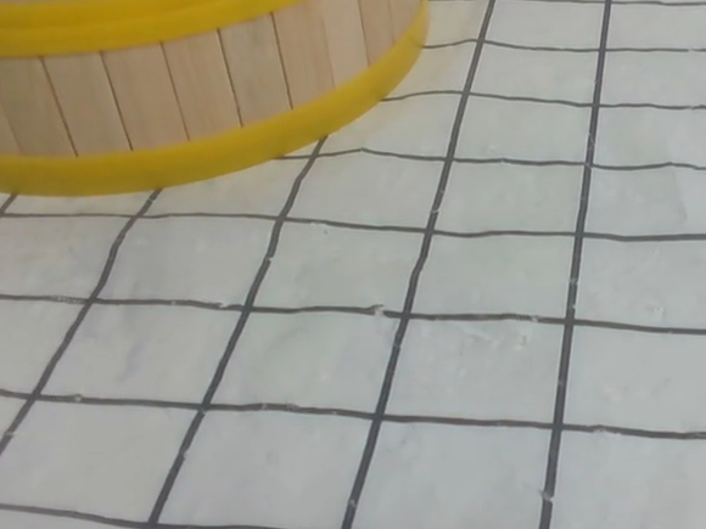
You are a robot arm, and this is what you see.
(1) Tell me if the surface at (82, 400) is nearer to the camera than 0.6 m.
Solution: yes
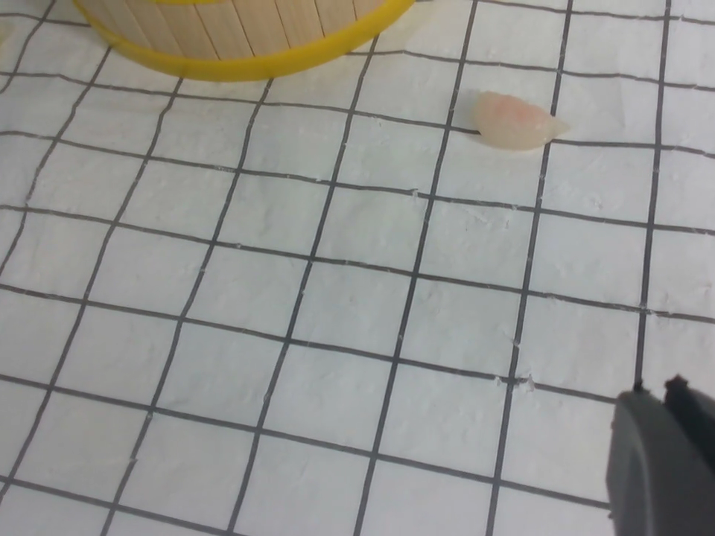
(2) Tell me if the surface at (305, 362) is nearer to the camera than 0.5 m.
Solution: yes
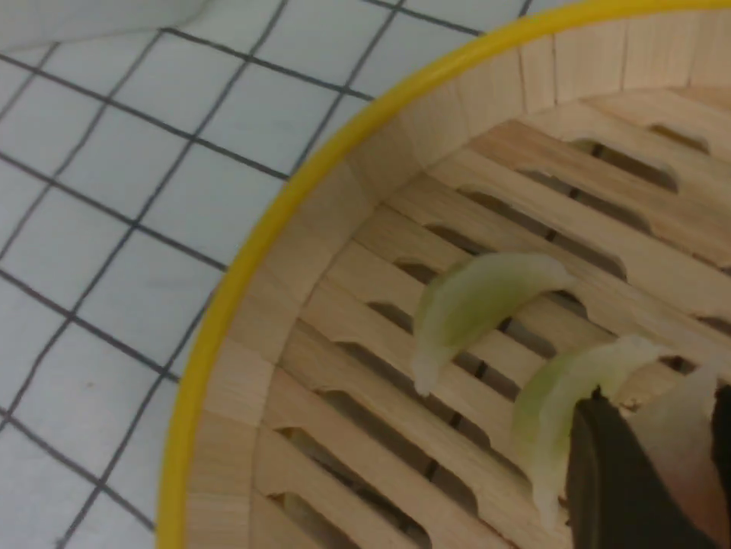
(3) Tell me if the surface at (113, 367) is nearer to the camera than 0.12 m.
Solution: no
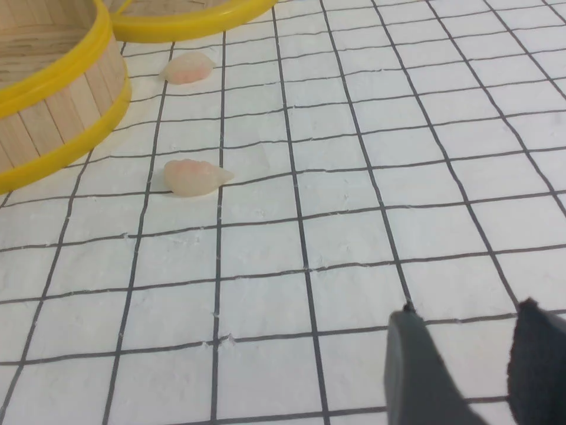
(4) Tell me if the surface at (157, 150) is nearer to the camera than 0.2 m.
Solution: no
